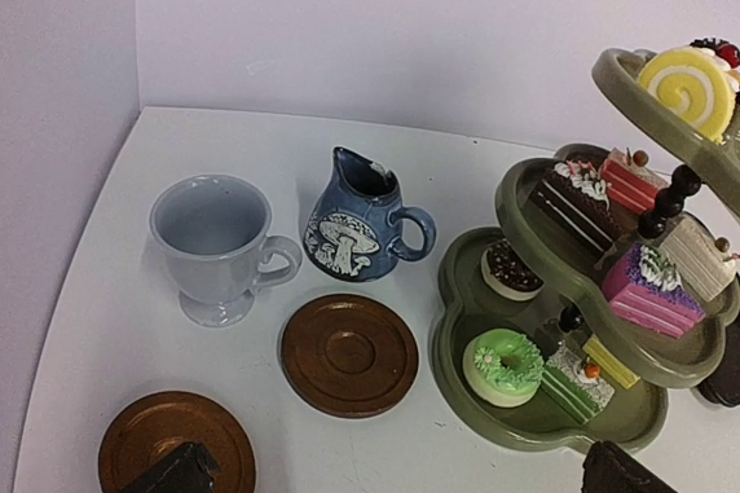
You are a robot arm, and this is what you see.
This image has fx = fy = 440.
Would you need to add to the white mug's x-coordinate to reach the centre's x?
A: no B: yes
Answer:
B
From the camera's perspective, if the gripper moves sideways to knock the yellow roll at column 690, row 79 aside, is the gripper side farthest from the yellow roll its left or right?
A: right B: left
Answer:
B
From the camera's angle, does the white mug head right if it's pushed away from the yellow roll?
A: no B: yes
Answer:
A
Would the yellow roll lead if the yellow roll and the white mug got reeled in toward the camera together?
A: no B: yes
Answer:
B
